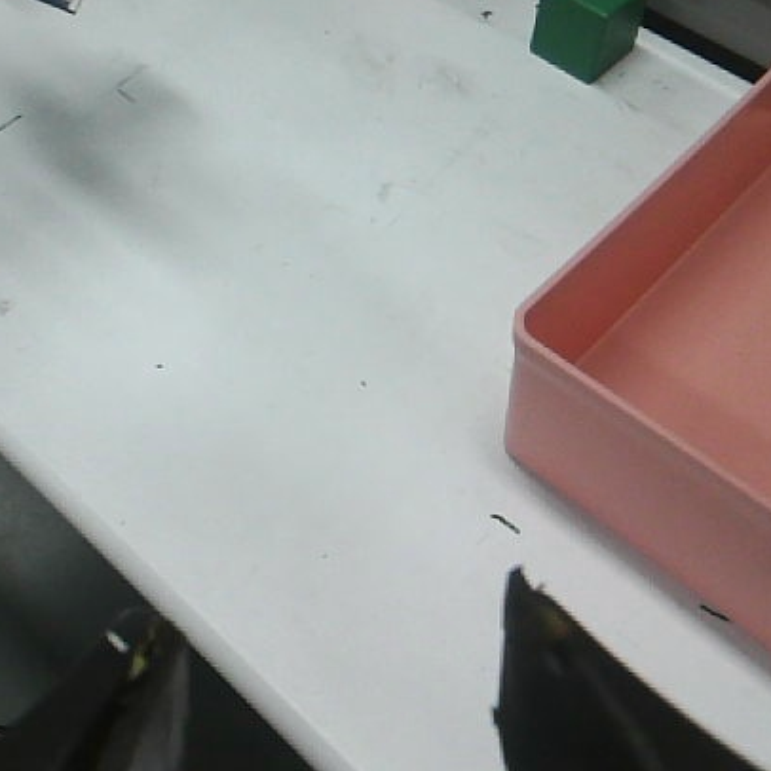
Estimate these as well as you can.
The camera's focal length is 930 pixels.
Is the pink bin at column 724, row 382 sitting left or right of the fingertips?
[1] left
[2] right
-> [2]
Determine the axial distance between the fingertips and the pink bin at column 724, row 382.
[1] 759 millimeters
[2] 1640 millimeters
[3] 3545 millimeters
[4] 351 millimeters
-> [4]
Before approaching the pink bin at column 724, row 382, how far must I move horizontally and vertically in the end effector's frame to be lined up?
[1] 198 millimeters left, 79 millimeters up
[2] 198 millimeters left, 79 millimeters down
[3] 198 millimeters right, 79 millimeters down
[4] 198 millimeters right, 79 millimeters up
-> [3]
